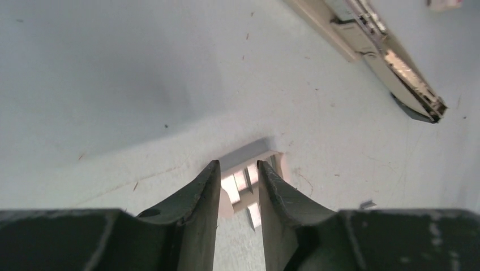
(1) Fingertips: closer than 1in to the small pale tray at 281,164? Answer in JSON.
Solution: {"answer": false}
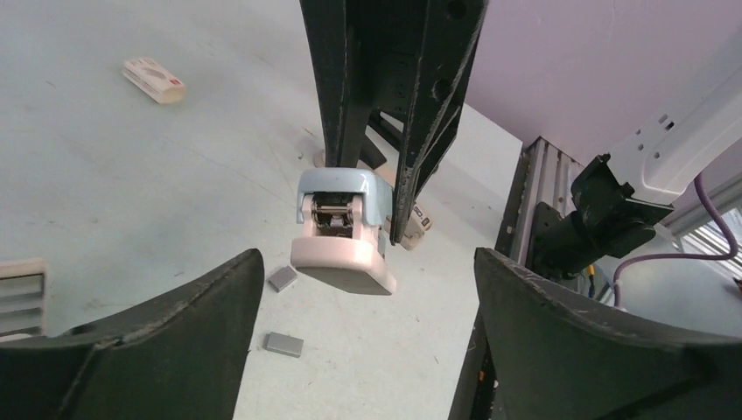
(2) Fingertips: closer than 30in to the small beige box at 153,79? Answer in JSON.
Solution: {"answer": true}
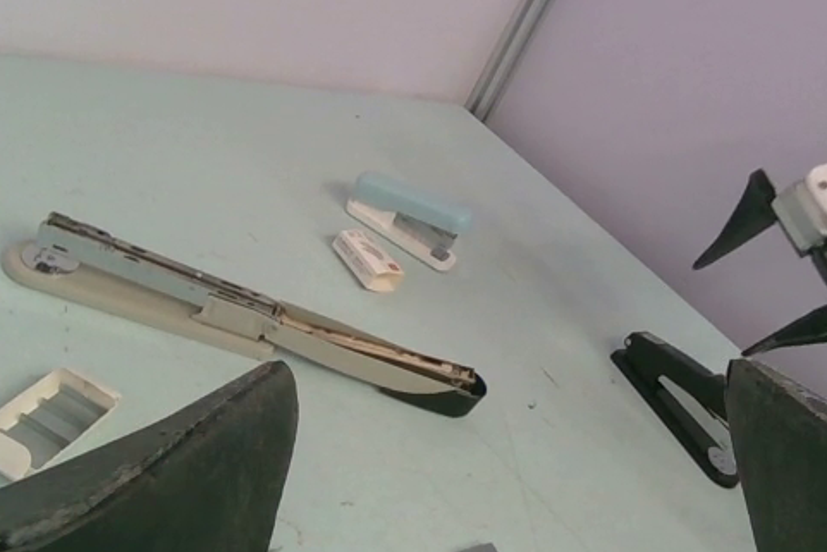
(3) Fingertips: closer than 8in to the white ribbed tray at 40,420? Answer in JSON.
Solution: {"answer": false}
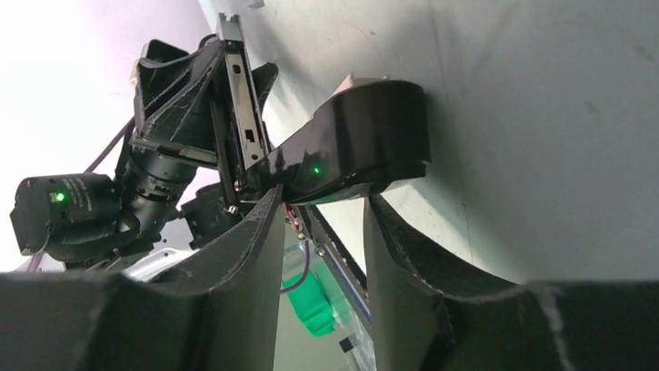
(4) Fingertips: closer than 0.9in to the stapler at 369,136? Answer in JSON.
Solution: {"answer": false}
